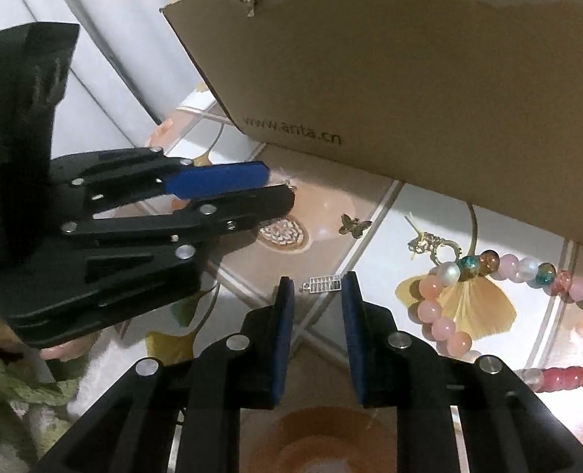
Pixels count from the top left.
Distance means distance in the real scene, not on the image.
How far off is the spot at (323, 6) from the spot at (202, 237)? around 9.5 cm
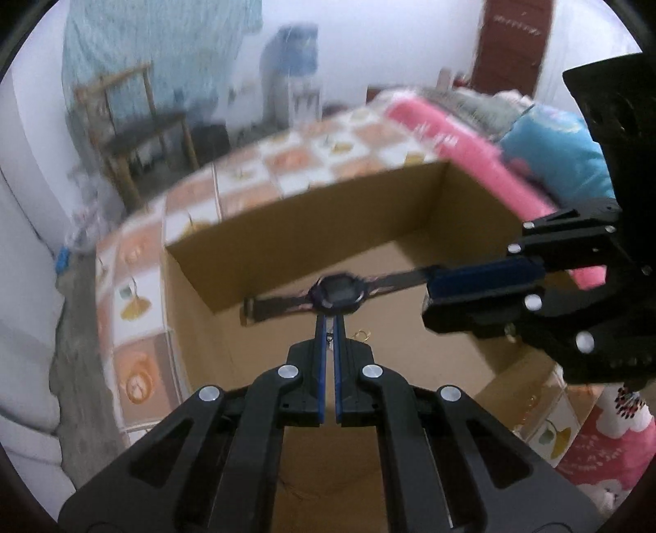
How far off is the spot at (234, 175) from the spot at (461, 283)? around 41.9 cm
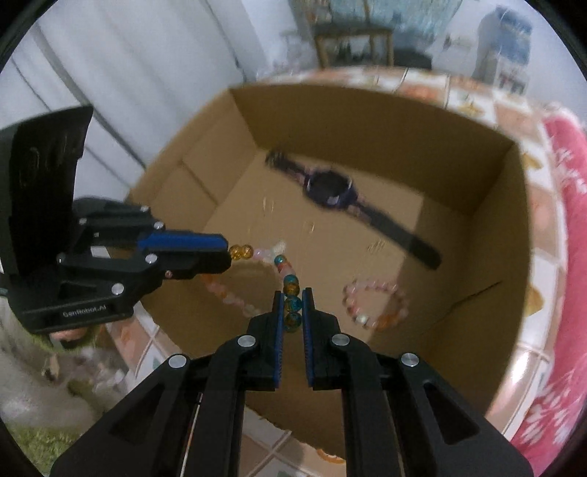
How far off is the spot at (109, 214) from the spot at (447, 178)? around 28.5 cm
